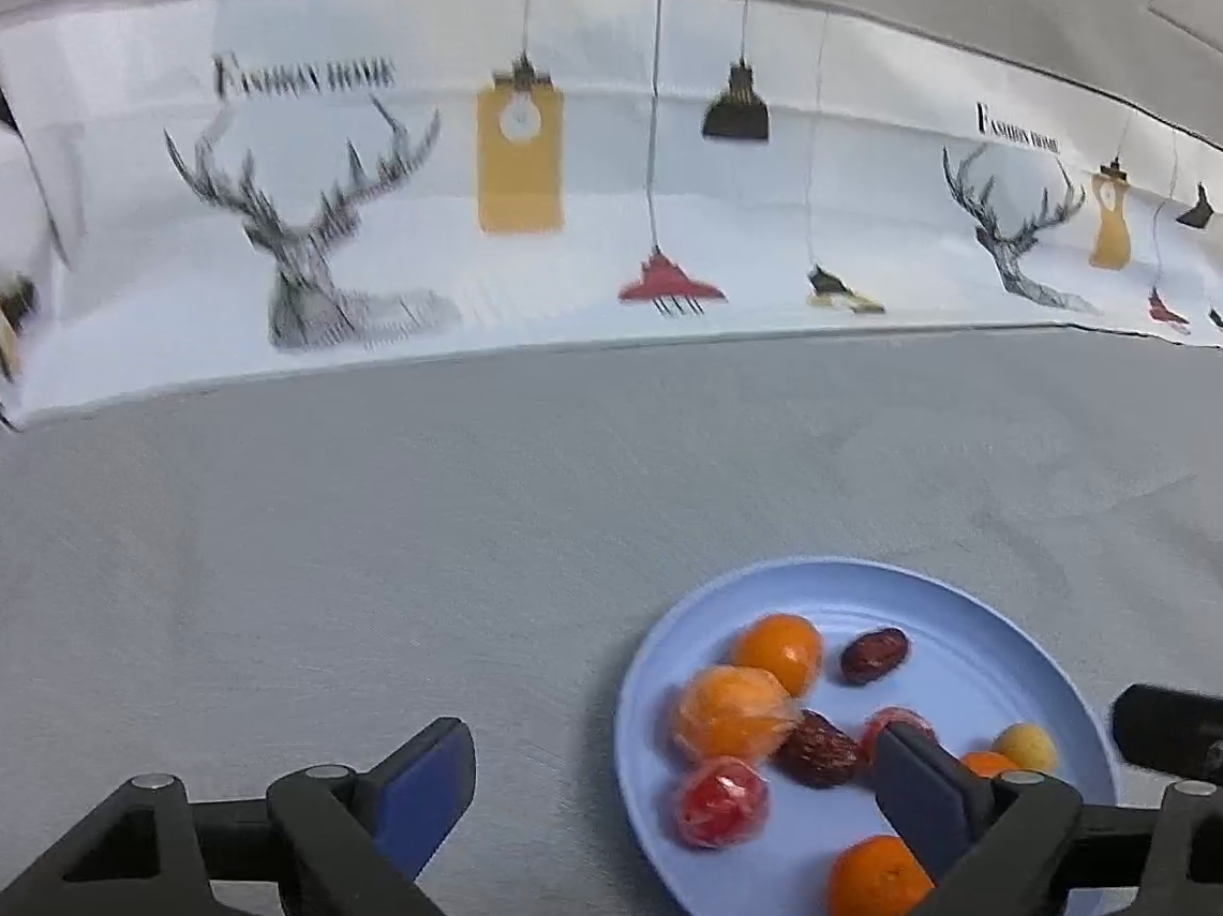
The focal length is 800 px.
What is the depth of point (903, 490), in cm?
44.0
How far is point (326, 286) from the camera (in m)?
0.480
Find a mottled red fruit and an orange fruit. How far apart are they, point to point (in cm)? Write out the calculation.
Mottled red fruit: pixel (722, 799), depth ≈ 25.0 cm
Orange fruit: pixel (782, 645), depth ≈ 30.1 cm
Gap across the image ≈ 5.1 cm
Depth gap = 30.1 - 25.0 = 5.1 cm
Distance = sqrt(gap across the image^2 + depth gap^2) = sqrt(5.1^2 + 5.1^2) = 7.2 cm
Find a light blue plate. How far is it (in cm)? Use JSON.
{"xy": [972, 674], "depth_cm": 34.0}
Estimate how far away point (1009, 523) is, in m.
0.435
